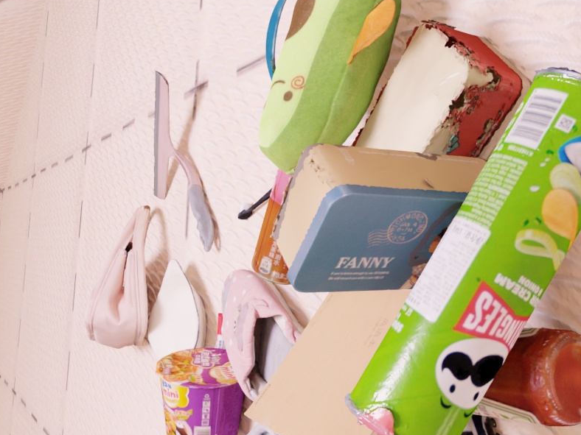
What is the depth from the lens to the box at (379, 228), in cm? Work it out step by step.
Edge pixels: (289, 281), (483, 160)
Real size across the view ≈ 15.7 cm
Size in pixels = sqrt((483 - 289)^2 + (281 - 160)^2) = 229 px
Focal length ≈ 680 px
Distance = focal length * real size / size in pixels = 680 * 15.7 / 229 = 46.6 cm
